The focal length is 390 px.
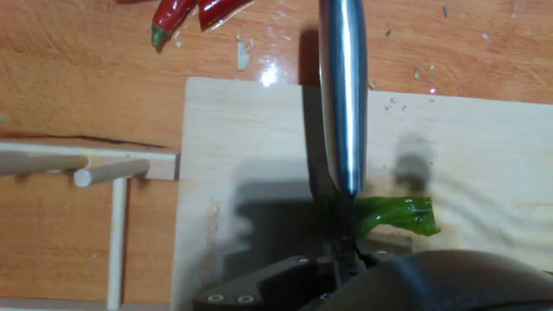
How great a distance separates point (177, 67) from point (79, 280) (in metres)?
0.175

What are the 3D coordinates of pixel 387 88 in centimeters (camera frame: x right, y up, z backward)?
(8.1, 5.3, -30.0)

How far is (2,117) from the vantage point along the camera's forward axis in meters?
0.289

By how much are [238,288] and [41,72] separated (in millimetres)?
264

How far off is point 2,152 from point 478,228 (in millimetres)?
341

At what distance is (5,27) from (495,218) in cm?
38.8

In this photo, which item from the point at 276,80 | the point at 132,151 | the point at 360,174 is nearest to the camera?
the point at 360,174

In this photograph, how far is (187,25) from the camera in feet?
0.962

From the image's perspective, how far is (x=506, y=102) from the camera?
28.9 centimetres

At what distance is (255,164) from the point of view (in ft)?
0.916

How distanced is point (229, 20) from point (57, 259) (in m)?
0.220

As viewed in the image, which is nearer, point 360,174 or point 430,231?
point 360,174

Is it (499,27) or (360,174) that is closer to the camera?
(360,174)

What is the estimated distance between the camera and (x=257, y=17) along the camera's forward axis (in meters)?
0.295

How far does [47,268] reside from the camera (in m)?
0.292

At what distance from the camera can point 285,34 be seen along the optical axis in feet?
0.972

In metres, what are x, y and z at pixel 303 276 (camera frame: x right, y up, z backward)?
(0.007, -0.040, -0.129)

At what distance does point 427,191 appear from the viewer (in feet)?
0.944

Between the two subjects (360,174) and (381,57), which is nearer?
(360,174)

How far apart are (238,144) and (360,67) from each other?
0.430 feet

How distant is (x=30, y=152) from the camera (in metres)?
0.274

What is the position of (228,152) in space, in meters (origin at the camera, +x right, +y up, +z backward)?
(-0.038, 0.003, -0.278)

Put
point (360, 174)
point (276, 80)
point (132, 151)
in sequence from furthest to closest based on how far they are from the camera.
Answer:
1. point (276, 80)
2. point (132, 151)
3. point (360, 174)
